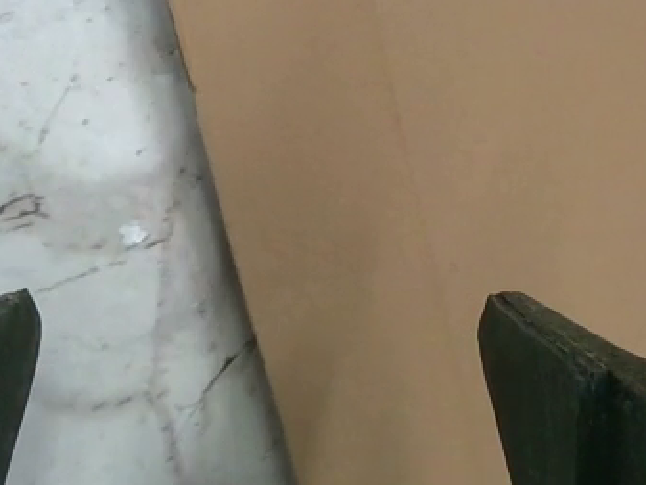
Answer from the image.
What is the distance between the camera and the point at (288,114)? Report lengths in mm. No need to be exact. Answer: Depth: 204 millimeters.
Depth check: which is nearer the camera, the point at (629,123) or the point at (365,399)? Answer: The point at (365,399), by the look of it.
Camera-to-point at (457,426) range? Report lengths in mm. No need to be exact. Answer: I'd say 224 millimeters.
Depth estimate for the point at (369,294), please. Report lengths in mm. No need to be exact. Answer: Close to 213 millimeters.
